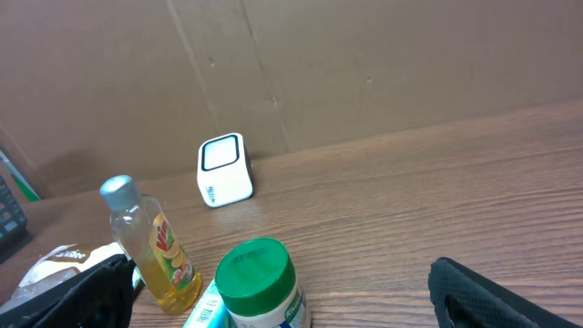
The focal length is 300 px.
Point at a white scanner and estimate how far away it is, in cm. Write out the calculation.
Position in the image: (223, 170)
Endpoints: (196, 177), (248, 164)
Span in pixels = sqrt((248 - 196)**2 + (177 - 164)**2) = 54 px
Actual span ~ 9.4 cm
Depth = focal length * actual span / span in pixels = 300 * 9.4 / 54 = 52.2 cm
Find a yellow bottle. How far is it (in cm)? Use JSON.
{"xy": [153, 246], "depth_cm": 30.5}
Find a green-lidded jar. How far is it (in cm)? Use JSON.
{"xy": [260, 279], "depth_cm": 23.5}
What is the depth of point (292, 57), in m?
0.567
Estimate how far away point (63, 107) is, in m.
0.720
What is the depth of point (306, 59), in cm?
56.5
